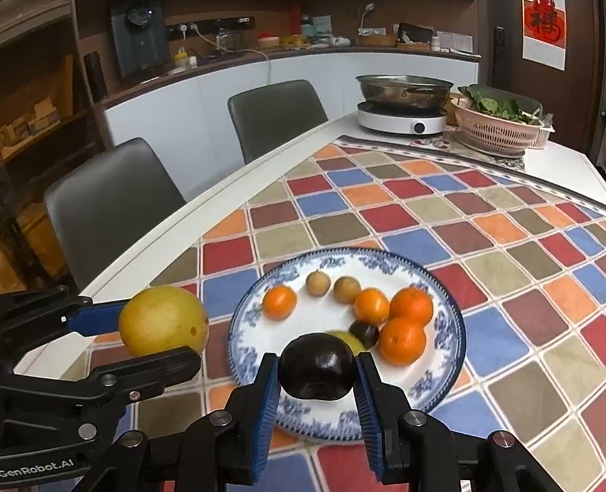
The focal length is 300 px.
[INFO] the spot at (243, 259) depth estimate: 38.1 cm
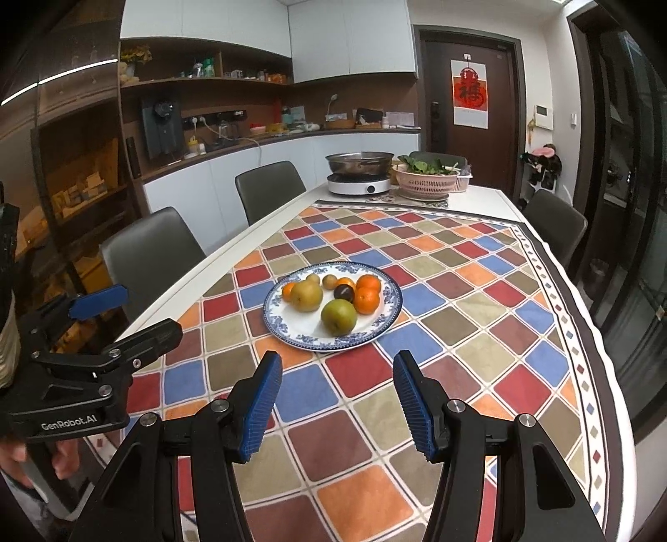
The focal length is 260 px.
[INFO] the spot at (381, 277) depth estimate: 44.3 cm
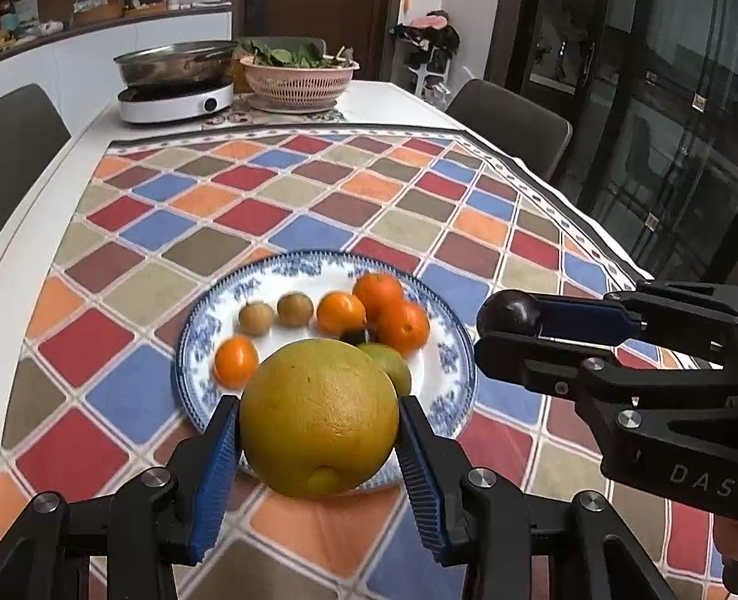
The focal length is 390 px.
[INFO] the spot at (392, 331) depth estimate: 27.4 cm
